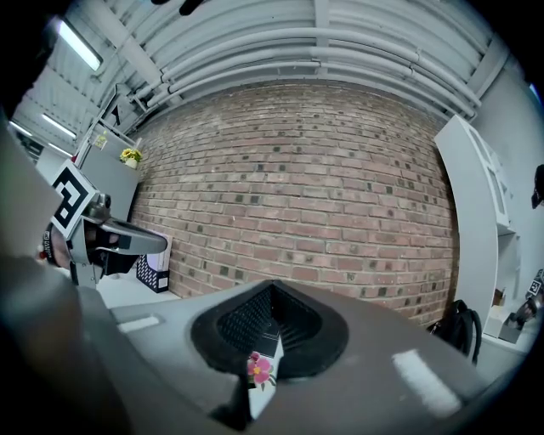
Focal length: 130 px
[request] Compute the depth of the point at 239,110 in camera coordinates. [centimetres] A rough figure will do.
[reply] Its depth is about 79 centimetres.
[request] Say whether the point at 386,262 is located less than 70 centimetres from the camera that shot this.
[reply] Yes
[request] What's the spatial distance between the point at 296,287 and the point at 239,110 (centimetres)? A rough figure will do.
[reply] Close to 114 centimetres.
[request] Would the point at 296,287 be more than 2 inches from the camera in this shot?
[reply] Yes
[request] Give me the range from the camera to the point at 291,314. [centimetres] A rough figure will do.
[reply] Somewhere near 8 centimetres.
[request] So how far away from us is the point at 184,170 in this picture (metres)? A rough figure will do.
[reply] Close to 0.74 metres.
